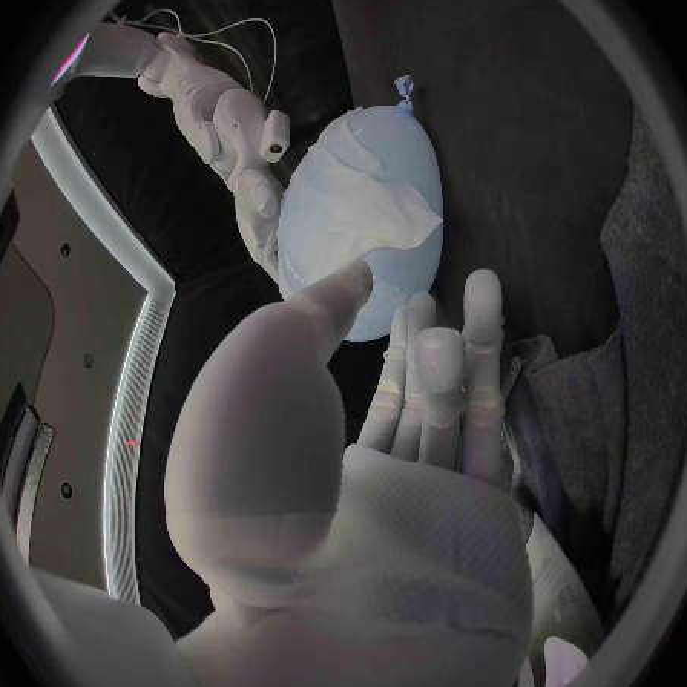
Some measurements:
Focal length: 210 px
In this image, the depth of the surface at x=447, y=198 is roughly 16 centimeters.
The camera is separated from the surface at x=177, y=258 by 123 centimeters.
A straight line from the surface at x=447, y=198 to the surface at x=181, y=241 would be 162 centimeters long.
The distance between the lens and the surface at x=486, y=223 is 12 centimeters.
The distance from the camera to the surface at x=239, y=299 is 111 centimeters.
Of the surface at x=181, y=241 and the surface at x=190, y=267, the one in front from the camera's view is the surface at x=181, y=241.
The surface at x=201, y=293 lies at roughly 124 centimeters from the camera.
